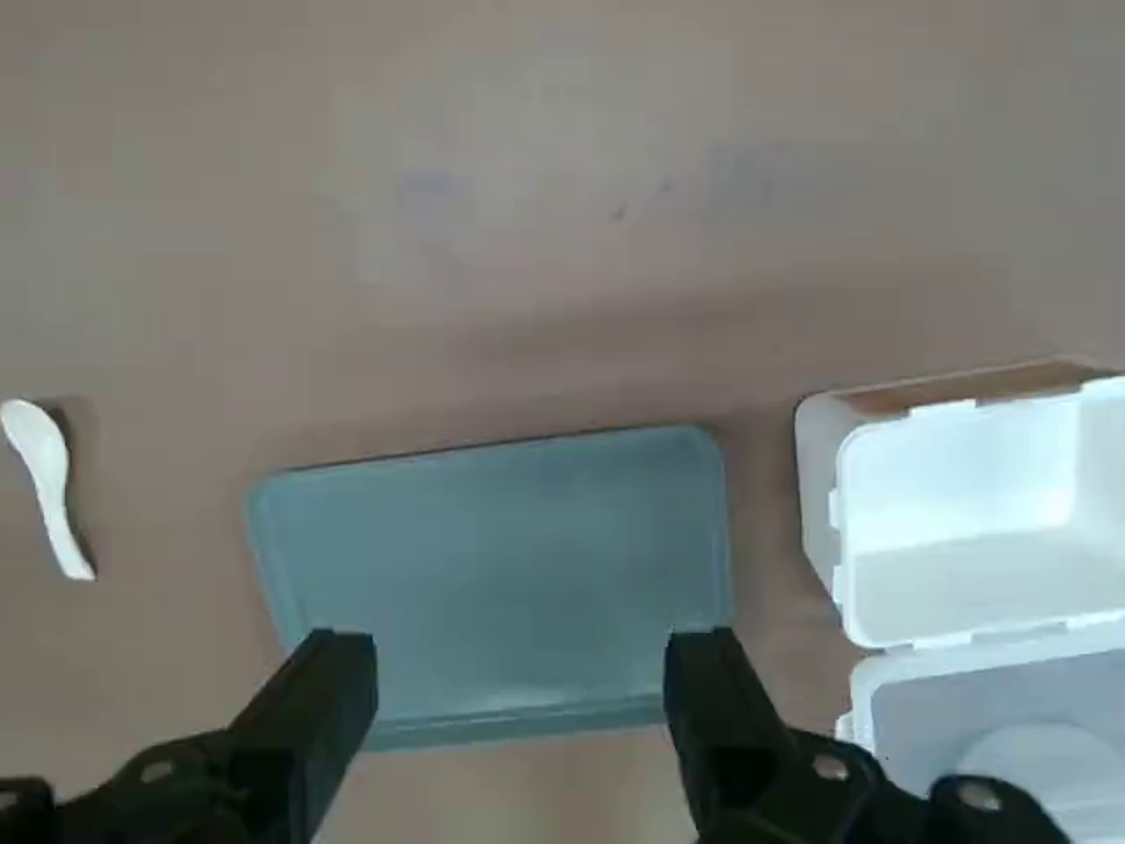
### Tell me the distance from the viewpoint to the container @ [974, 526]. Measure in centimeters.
50.7 centimeters

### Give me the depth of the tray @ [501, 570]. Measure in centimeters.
51.9 centimeters

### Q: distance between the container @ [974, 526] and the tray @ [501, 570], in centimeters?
35.8 centimeters

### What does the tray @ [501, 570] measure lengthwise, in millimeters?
358 millimeters

